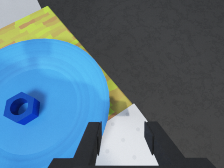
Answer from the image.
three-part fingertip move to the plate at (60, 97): left: 0.094 m, up: 0.020 m, forward: 0.072 m
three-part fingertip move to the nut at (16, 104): left: 0.152 m, up: 0.012 m, forward: 0.055 m
